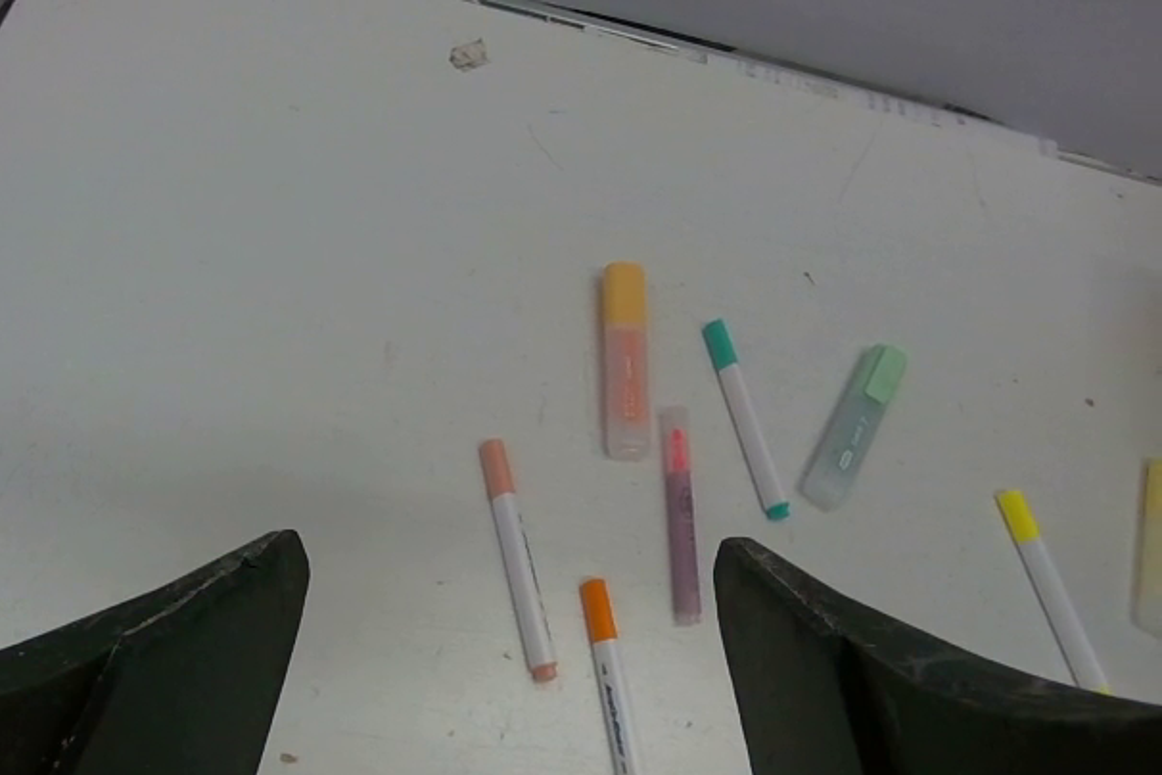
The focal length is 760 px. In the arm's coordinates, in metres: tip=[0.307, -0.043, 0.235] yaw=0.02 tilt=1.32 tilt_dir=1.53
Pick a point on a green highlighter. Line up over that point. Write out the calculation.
Green highlighter: pixel (869, 392)
Going straight down, the gripper lands at: (416, 698)
Offset right in the image: about 0.251 m
Offset up in the image: about 0.177 m
Image right, in the arm's axes = (cos(yaw), sin(yaw)) = (cos(0.02), sin(0.02)) = (1.000, 0.020)
Image up, in the arm's axes = (-sin(yaw), cos(yaw)) = (-0.020, 1.000)
Move = offset right * image right + offset up * image up = 0.251 * (1.000, 0.020) + 0.177 * (-0.020, 1.000) = (0.247, 0.182) m
New position = tip + move = (0.307, -0.043) + (0.247, 0.182) = (0.554, 0.139) m
Length of the move = sqrt(0.247^2 + 0.182^2) = 0.307 m
Already lined up (within 0.02 m)? 0.307 >= 0.02, so no
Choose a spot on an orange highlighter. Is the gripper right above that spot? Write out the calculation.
Orange highlighter: pixel (627, 403)
Going straight down, the gripper lands at: (416, 698)
Offset right in the image: about 0.102 m
Offset up in the image: about 0.155 m
Image right, in the arm's axes = (cos(yaw), sin(yaw)) = (cos(0.02), sin(0.02)) = (1.000, 0.020)
Image up, in the arm's axes = (-sin(yaw), cos(yaw)) = (-0.020, 1.000)
Move = offset right * image right + offset up * image up = 0.102 * (1.000, 0.020) + 0.155 * (-0.020, 1.000) = (0.099, 0.157) m
New position = tip + move = (0.307, -0.043) + (0.099, 0.157) = (0.406, 0.114) m
Length of the move = sqrt(0.099^2 + 0.157^2) = 0.186 m
Lined up (within 0.02 m)? 0.186 >= 0.02, so no
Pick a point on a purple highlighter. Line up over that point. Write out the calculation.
Purple highlighter: pixel (673, 421)
Going straight down, the gripper lands at: (416, 698)
Offset right in the image: about 0.132 m
Offset up in the image: about 0.151 m
Image right, in the arm's axes = (cos(yaw), sin(yaw)) = (cos(0.02), sin(0.02)) = (1.000, 0.020)
Image up, in the arm's axes = (-sin(yaw), cos(yaw)) = (-0.020, 1.000)
Move = offset right * image right + offset up * image up = 0.132 * (1.000, 0.020) + 0.151 * (-0.020, 1.000) = (0.129, 0.154) m
New position = tip + move = (0.307, -0.043) + (0.129, 0.154) = (0.436, 0.111) m
Length of the move = sqrt(0.129^2 + 0.154^2) = 0.201 m
Already lined up (within 0.02 m)? 0.201 >= 0.02, so no
